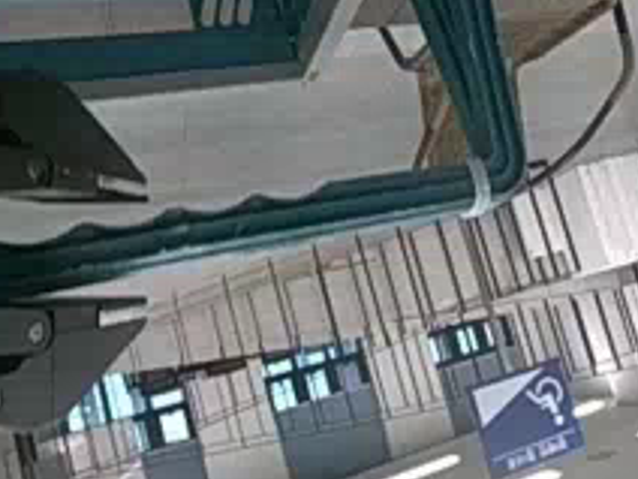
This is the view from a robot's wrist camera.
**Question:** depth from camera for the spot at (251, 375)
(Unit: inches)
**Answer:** 307.5 inches

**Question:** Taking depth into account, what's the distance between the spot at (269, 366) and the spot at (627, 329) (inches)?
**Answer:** 160.9 inches

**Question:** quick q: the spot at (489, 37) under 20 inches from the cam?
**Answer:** yep

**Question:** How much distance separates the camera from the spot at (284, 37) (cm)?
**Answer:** 35.0 centimetres

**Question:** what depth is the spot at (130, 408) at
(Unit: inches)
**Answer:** 300.6 inches

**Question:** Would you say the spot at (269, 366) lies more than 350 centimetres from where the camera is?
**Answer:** yep

